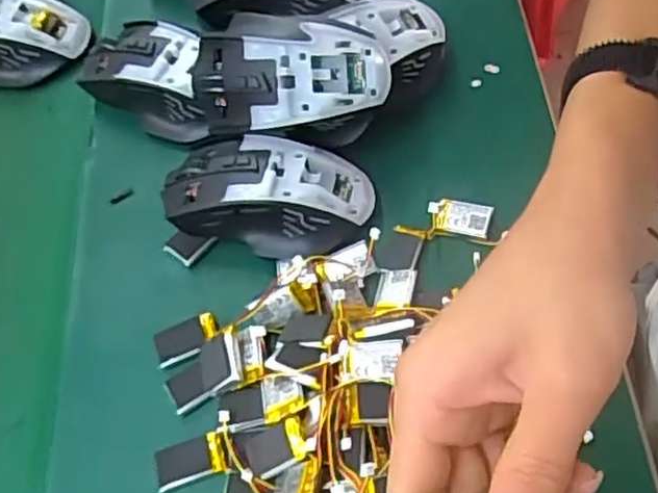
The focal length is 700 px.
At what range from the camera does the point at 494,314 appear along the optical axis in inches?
8.39

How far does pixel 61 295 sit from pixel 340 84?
7.92 inches

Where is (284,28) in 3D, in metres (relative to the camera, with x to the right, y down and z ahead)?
(-0.023, -0.124, 0.400)

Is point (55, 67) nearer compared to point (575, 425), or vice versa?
point (575, 425)

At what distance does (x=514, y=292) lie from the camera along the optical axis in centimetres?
21.4

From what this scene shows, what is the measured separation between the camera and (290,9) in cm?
49.0

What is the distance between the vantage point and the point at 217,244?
42.9 centimetres

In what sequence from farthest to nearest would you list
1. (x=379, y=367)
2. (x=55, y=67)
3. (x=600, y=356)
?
(x=55, y=67)
(x=379, y=367)
(x=600, y=356)

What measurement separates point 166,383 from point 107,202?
13.1cm

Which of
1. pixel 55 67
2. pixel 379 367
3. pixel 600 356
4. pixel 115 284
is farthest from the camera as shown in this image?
pixel 55 67

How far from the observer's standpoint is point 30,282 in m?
0.449

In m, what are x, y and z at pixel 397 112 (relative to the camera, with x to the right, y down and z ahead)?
(0.045, -0.086, 0.440)

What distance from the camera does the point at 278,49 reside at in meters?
0.395

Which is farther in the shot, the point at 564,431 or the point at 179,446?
the point at 179,446

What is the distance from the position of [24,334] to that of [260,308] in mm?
139

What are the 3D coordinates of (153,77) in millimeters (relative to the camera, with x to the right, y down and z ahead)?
(-104, -105, 453)

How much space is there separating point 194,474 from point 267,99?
7.90 inches

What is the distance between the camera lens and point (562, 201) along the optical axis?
228 millimetres

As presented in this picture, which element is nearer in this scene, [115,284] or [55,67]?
[115,284]

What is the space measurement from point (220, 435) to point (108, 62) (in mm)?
255

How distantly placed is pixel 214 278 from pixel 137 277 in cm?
4.6

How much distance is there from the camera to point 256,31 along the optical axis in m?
0.404

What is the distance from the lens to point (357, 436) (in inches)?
13.59
